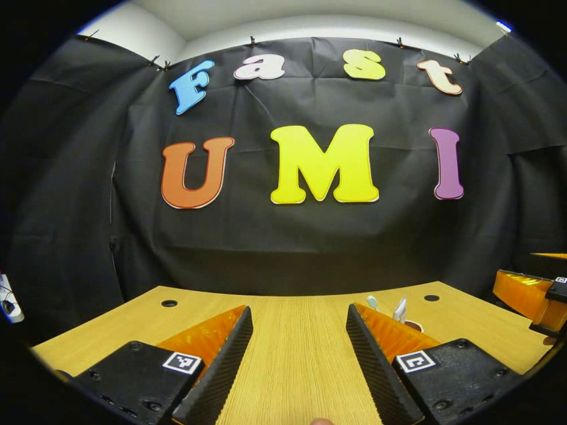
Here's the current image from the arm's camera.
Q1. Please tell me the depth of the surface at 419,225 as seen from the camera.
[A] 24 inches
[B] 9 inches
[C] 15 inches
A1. A

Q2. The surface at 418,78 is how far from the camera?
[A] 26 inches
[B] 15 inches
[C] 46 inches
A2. A

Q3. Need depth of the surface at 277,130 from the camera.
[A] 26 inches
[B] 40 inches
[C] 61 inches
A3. A

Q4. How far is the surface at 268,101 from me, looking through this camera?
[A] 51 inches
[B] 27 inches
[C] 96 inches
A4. B

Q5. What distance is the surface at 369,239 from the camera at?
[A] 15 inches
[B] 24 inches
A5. B

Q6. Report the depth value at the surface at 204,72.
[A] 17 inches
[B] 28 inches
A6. B

